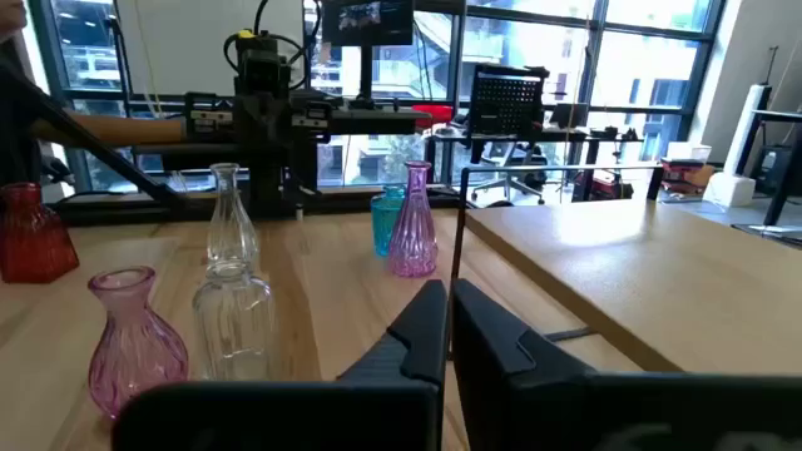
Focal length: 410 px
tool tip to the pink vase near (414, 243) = 42 cm.
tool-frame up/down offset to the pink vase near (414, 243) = 15 cm down.
